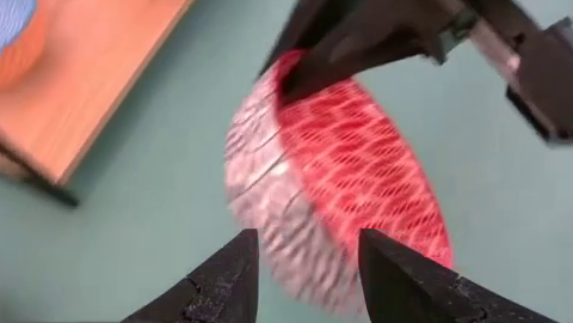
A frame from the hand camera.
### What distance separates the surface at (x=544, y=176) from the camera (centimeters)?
About 42.4 cm

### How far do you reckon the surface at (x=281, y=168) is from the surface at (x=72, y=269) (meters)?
About 0.243 m

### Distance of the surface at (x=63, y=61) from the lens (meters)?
About 0.326 m

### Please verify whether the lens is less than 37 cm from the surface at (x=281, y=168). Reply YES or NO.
YES

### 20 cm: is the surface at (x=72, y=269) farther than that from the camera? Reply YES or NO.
YES

